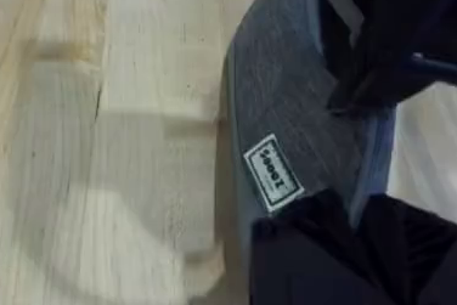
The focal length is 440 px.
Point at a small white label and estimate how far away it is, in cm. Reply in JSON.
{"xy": [278, 186], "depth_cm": 20.4}
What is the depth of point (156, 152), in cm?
29.0
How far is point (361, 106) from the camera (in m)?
0.191
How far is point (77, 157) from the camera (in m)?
0.275
